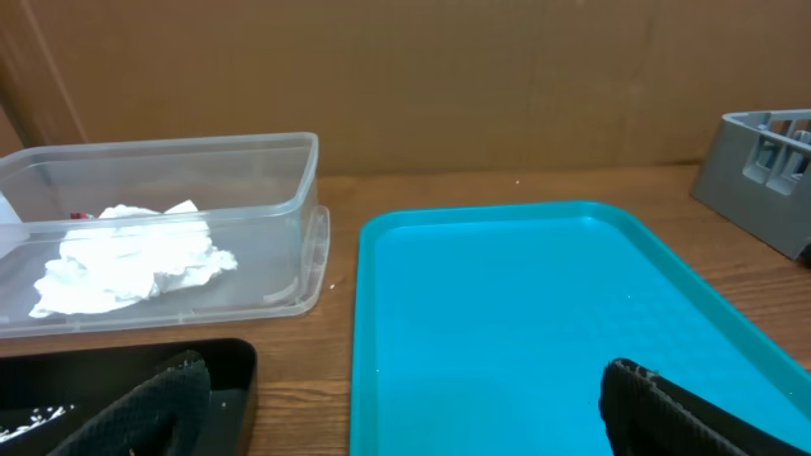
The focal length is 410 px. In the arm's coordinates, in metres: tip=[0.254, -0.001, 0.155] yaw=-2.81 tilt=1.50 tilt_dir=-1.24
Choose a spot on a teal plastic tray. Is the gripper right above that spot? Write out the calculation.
Teal plastic tray: at (511, 291)
Where the gripper would land: below the picture
Error right in the picture: about 0.092 m
Error up in the picture: about 0.227 m
Picture right, in the arm's axes = (cos(yaw), sin(yaw)) = (cos(-2.81), sin(-2.81)) = (-0.946, -0.326)
Picture up, in the arm's axes = (-sin(yaw), cos(yaw)) = (0.326, -0.946)
Move = error right * picture right + error up * picture up = 0.092 * (-0.946, -0.326) + 0.227 * (0.326, -0.946) = (-0.013, -0.245) m
New position = tip + move = (0.254, -0.001) + (-0.013, -0.245) = (0.241, -0.246) m
Distance to move = sqrt((-0.013)^2 + (-0.245)^2) = 0.245 m
Lined up (within 0.02 m)? 0.245 >= 0.02, so no
